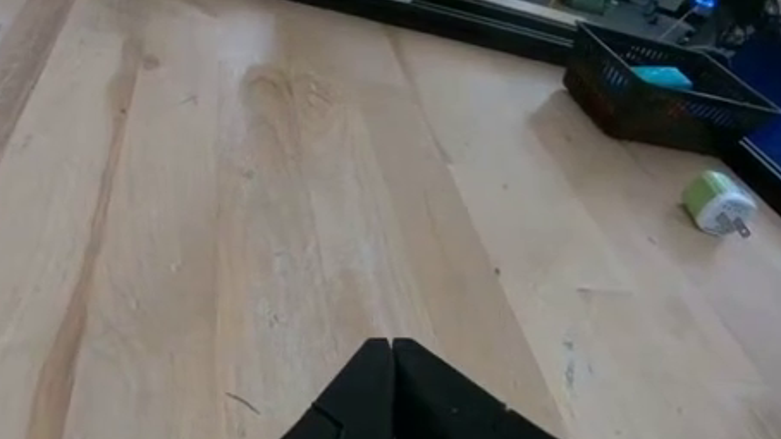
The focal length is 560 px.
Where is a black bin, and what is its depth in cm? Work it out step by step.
Location: (701, 117)
Opposite edges: (567, 72), (768, 121)
Apparent span = √((768 − 567)² + (121 − 72)²) = 207 px
Actual span ≈ 16.7 cm
Distance from the camera = focal length × actual span / apparent span = 560 × 16.7 / 207 = 45.2 cm
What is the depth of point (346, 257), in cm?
26.0
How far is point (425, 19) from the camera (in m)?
0.495
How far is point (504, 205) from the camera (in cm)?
33.3
